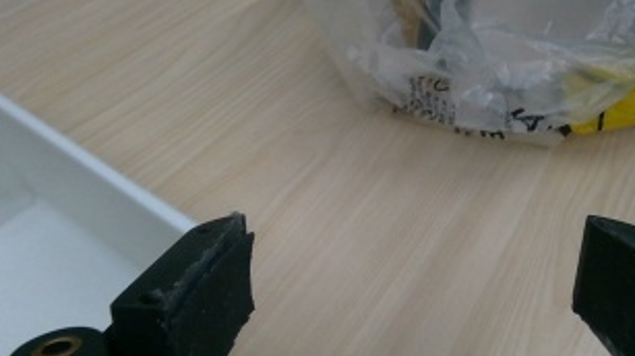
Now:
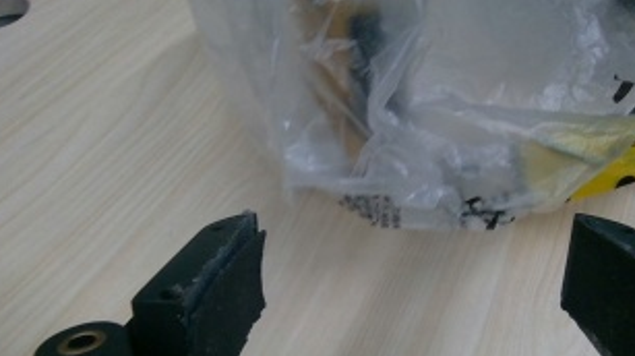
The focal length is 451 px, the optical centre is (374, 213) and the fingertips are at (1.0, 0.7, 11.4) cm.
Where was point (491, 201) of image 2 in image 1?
[533, 111]
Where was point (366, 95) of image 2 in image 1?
out of view
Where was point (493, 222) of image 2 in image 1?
[533, 126]
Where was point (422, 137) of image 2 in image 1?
[480, 50]
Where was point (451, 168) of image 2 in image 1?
[501, 81]
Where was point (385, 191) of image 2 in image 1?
[448, 74]
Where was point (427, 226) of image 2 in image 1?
[476, 125]
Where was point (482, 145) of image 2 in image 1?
[529, 62]
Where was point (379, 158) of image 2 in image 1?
[446, 46]
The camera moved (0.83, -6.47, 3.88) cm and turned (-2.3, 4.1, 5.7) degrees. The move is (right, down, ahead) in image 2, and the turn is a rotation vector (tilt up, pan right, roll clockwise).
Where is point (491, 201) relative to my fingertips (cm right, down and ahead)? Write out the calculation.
Match in image 1: (533, 111)
Lens distortion: small
With the camera's turn undone = (533, 111) rotated by (2.3, -4.1, -5.7) degrees = (487, 81)
Disparity in y = 81 - 201 = -120 px
Pixels from centre = 81 - 213 = -132 px
Depth = (focal length * move down - pixels from centre * move ahead) / disparity = (451 * (-6.47) - (-132) * 3.88) / (-120) = (-2917.97 - (-512.16)) / (-120) = -2405.81 / (-120) = 20.0 cm
Right of the camera = (x - centre x) * depth / focal length = (491 - 374) * 20.0 / 451 = 5.2 cm
Down from the camera = (y - centre y) * depth / focal length = (201 - 213) * 20.0 / 451 = -0.5 cm
From the fingertips = (right, down, depth) - fingertips = (5.2, -0.5, 20.0) - (1.0, 0.7, 11.4) = (4.2, -1.2, 8.6) cm
Between the fingers? no
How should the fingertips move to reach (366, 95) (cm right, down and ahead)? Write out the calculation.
Match in image 1: out of view, so can't triangulate
Estimated depth ~ 18.2 cm
Right of the camera = (x - centre x) * depth / focal length = (366 - 374) * 18.2 / 451 = -0.3 cm
Down from the camera = (y - centre y) * depth / focal length = (95 - 213) * 18.2 / 451 = -4.8 cm
From the fingertips = (right, down, depth) - fingertips = (-0.3, -4.8, 18.2) - (1.0, 0.7, 11.4) = (-1.3, -5.5, 6.8) cm
Between the fingers? no
